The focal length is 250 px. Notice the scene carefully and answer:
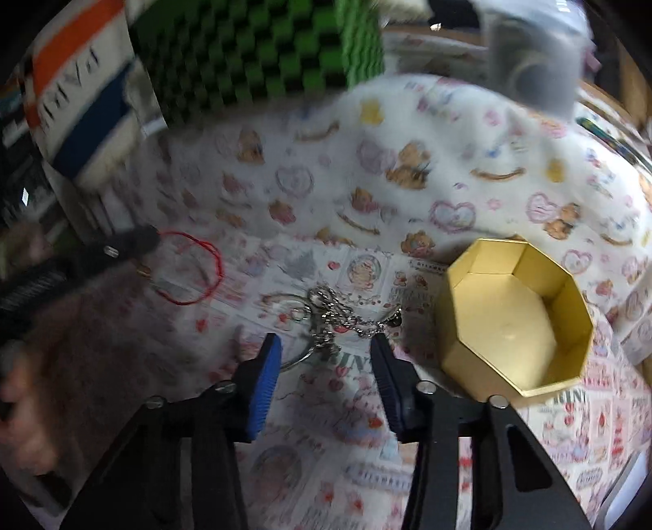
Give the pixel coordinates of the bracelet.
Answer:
[212,261]

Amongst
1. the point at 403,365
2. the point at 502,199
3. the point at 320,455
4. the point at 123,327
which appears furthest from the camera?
the point at 123,327

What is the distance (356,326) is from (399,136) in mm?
133

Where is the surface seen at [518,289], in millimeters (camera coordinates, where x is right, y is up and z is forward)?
(164, -13, 167)

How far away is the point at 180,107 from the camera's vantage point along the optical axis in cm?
14.6

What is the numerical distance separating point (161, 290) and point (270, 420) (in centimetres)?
17.0

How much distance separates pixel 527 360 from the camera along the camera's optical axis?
0.127 meters

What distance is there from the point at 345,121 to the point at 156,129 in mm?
222

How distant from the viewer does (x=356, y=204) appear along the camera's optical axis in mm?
196

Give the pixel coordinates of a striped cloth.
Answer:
(82, 102)

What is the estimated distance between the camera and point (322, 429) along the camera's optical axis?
0.126 metres

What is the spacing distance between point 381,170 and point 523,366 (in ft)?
0.568

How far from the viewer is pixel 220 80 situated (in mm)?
122

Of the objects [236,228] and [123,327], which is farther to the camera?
[236,228]

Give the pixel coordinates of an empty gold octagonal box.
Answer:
(571, 310)

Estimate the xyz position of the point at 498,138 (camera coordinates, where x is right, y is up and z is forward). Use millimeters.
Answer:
(107, 85, 110)

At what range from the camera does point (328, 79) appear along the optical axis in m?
0.109

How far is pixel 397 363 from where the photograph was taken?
3.53 inches

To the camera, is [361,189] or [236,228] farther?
[236,228]

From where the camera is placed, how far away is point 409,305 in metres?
0.177
